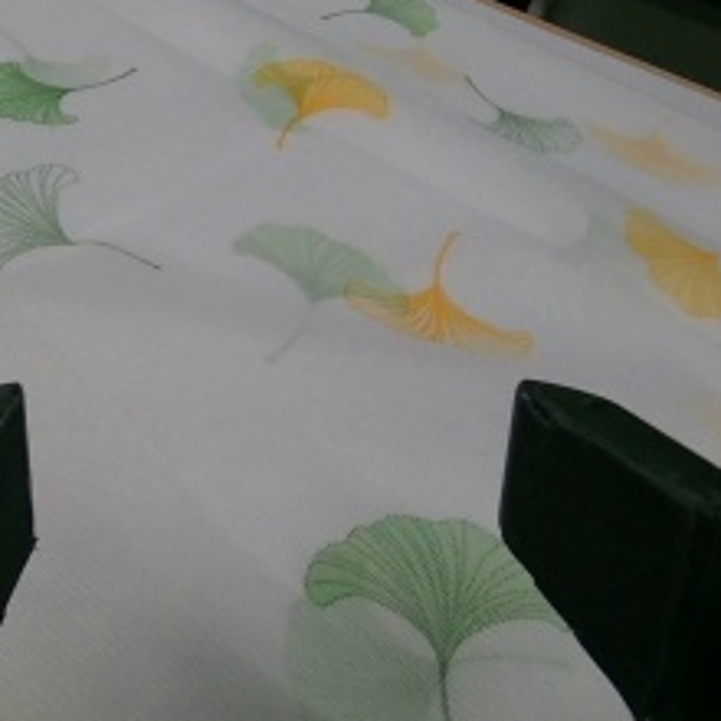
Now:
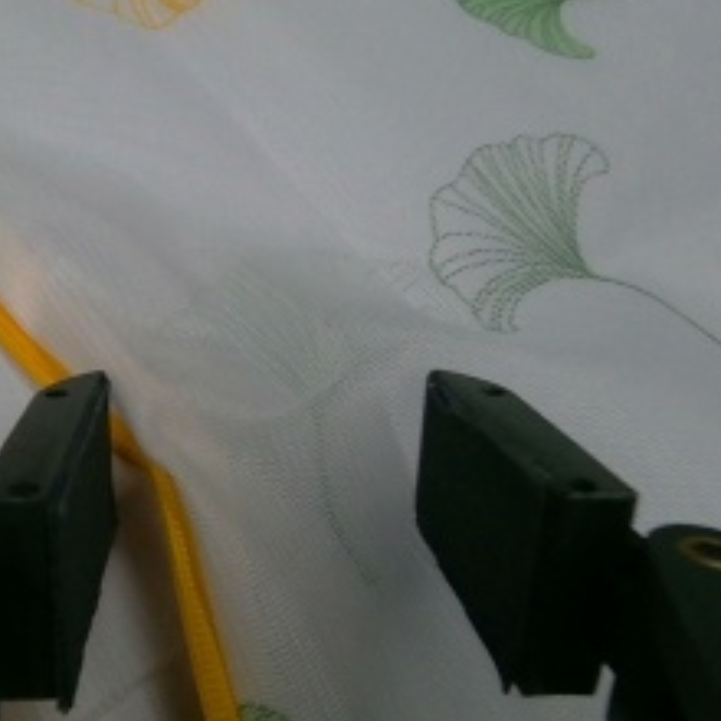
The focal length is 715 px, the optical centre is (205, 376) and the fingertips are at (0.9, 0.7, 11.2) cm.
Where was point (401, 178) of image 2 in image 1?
out of view
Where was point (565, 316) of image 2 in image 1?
[41, 264]
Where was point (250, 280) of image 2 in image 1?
out of view
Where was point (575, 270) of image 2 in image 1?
[56, 240]
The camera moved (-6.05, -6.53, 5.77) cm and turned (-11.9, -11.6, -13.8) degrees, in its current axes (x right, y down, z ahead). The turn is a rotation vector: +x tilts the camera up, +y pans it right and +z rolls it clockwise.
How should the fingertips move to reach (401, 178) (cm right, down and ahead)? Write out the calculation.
Same point in image 1: out of view, so can't triangulate
Estimated depth ≈ 14.5 cm
Right of the camera = (x - centre x) × depth / focal length = (401 - 205) × 14.5 / 715 = 4.0 cm
Down from the camera = (y - centre y) × depth / focal length = (178 - 376) × 14.5 / 715 = -4.0 cm
From the fingertips = (right, down, depth) - fingertips = (4.0, -4.0, 14.5) - (0.9, 0.7, 11.2) = (3.1, -4.7, 3.3) cm
If I closed now, would that point be between the fingertips? no
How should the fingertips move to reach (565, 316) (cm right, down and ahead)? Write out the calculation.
Same point in image 1: (41, 264)
Lens distortion: small
Without the rotation = (41, 264) rotated by (11.9, 11.6, 13.8) degrees = (233, 89)
Parallax in x = 233 - 565 = -332 px
Pixels from centre = 233 - 205 = 28 px
Depth = (focal length × move right - pixels from centre × move ahead) / parallax = (715 × (-6.05) - 28 × 5.77) / (-332) = (-4325.75 - 161.56) / (-332) = -4487.31 / (-332) = 13.5 cm
Right of the camera = (x - centre x) × depth / focal length = (565 - 205) × 13.5 / 715 = 6.8 cm
Down from the camera = (y - centre y) × depth / focal length = (316 - 376) × 13.5 / 715 = -1.1 cm
From the fingertips = (right, down, depth) - fingertips = (6.8, -1.1, 13.5) - (0.9, 0.7, 11.2) = (5.9, -1.8, 2.3) cm
If I closed now, would that point be between the fingertips? no
